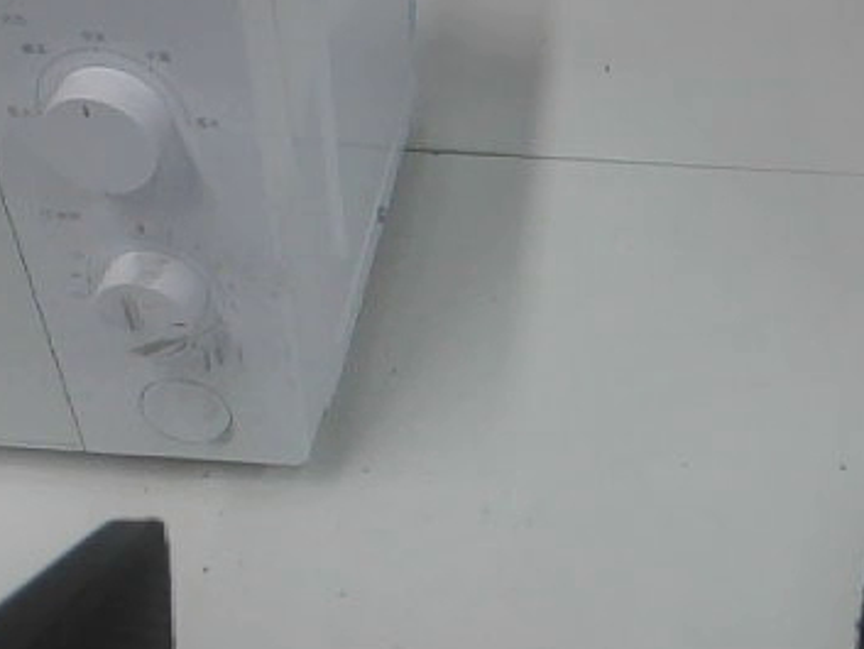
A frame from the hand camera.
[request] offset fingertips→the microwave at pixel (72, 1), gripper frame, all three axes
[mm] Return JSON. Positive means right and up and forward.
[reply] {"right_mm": -125, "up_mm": 21, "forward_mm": 270}
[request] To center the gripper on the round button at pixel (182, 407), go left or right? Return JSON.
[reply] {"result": "left"}
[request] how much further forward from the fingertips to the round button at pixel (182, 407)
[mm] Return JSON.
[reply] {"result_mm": 332}
